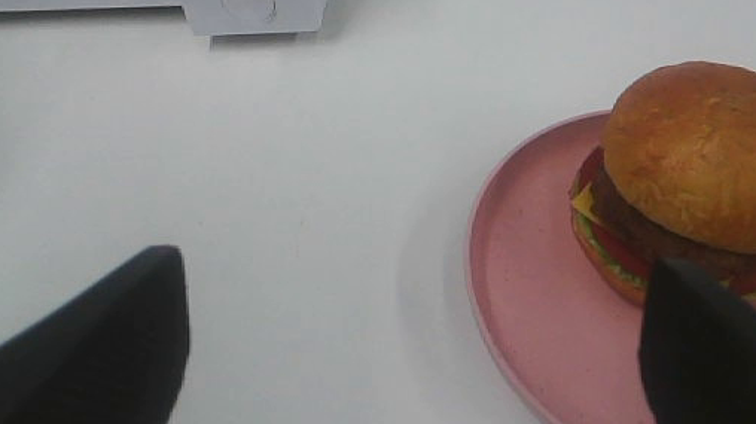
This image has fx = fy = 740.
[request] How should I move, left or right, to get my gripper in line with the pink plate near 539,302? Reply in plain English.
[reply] It's right for the pink plate near 539,302.
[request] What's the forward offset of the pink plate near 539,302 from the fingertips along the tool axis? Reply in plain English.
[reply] 8.2 inches.
